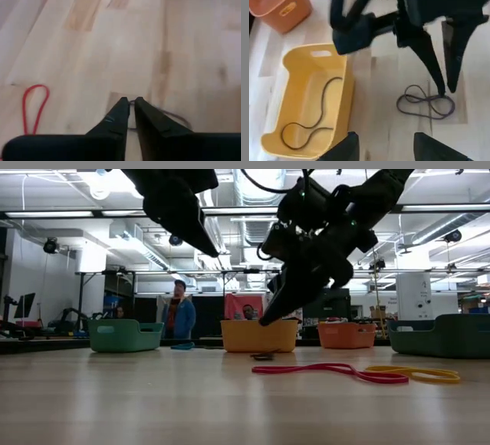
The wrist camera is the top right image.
How much more forward travel do the fingers need to be level with the yellow basket at pixel (309, 99)? Report lengths in millimeters. Roughly is fine. Answer in a sentence. Answer: The axial distance from the jaws to the yellow basket at pixel (309, 99) is 206 mm.
I need to center on the yellow basket at pixel (309, 99). Shift left or right? Answer in a sentence. Answer: To reach the yellow basket at pixel (309, 99), the hand has to go left.
